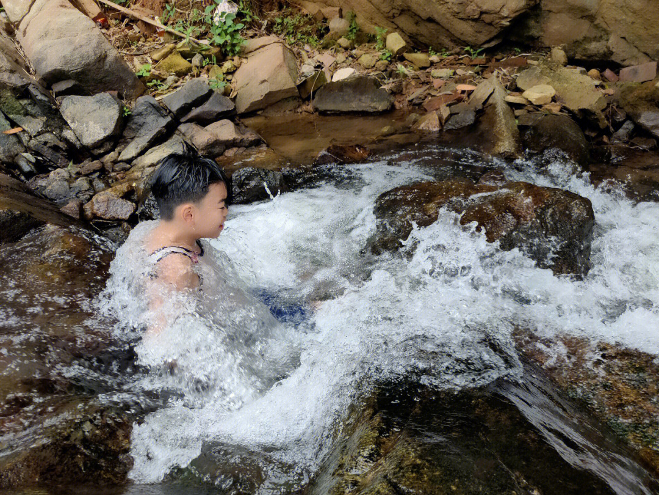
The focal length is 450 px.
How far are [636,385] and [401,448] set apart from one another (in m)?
1.48

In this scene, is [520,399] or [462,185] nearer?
[520,399]

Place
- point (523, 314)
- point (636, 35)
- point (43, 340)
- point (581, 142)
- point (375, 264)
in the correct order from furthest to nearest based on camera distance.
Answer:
point (636, 35) → point (581, 142) → point (375, 264) → point (523, 314) → point (43, 340)

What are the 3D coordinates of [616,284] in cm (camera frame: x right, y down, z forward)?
(219, 28, 343)

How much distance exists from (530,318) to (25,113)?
23.5 feet

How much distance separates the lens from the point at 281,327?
3.34 metres

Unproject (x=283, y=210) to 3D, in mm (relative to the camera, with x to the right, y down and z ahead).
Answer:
(-519, -416, 5078)

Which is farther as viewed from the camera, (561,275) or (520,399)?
(561,275)

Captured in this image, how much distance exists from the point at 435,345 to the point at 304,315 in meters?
1.15

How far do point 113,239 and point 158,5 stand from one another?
6.27 metres

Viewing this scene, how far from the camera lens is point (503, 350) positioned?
2.62 m

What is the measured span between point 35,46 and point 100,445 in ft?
24.4

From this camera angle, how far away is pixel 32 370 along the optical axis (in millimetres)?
2279

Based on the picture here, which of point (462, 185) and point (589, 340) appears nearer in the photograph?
point (589, 340)

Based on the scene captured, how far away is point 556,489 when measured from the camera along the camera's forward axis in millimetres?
1552

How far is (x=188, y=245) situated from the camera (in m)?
2.79

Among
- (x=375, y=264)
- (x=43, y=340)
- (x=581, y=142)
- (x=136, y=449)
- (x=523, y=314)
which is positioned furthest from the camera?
(x=581, y=142)

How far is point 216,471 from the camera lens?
79.5 inches

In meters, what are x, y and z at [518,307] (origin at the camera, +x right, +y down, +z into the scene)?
(1.31, 0.41, 3.13)

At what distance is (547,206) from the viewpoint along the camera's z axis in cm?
361

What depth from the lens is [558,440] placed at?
1839 millimetres

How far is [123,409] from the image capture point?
2.27 meters

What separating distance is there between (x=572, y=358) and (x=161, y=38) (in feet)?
29.3
